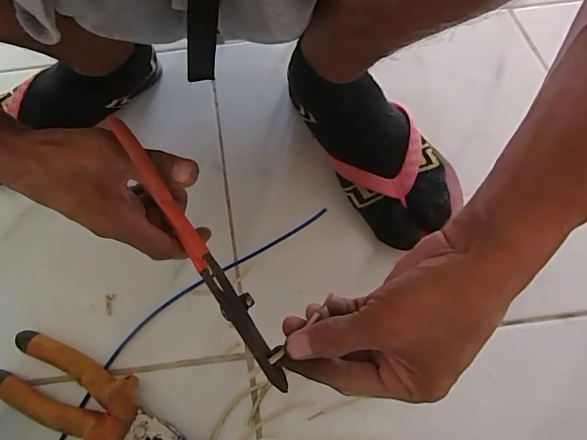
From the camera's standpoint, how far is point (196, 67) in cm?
35.6

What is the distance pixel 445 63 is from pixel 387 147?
0.531ft

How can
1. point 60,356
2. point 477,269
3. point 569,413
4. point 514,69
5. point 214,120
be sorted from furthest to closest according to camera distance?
point 514,69, point 214,120, point 569,413, point 60,356, point 477,269

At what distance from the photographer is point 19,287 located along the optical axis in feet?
1.227

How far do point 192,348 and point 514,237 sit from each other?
26.8 cm

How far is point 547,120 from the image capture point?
251 millimetres

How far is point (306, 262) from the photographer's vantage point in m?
0.412

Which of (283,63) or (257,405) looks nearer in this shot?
(257,405)

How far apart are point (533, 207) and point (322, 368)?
5.72 inches

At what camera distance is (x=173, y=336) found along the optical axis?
371mm

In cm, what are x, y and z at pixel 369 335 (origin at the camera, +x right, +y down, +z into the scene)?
(4.0, 6.3, 23.6)

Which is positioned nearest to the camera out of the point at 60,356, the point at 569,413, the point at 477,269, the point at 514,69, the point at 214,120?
the point at 477,269

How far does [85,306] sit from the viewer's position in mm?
370

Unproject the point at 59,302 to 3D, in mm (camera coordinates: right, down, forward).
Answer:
(-228, 80, 372)

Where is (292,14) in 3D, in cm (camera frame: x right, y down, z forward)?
(-0.3, -12.2, 25.1)

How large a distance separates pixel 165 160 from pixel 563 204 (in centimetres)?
21.7

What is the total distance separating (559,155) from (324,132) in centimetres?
24.6

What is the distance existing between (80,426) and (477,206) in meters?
0.324

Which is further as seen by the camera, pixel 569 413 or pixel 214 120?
pixel 214 120

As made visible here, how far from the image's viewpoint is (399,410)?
35.9 centimetres

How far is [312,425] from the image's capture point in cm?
34.7

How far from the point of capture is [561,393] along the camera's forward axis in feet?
1.253

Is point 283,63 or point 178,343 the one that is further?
point 283,63
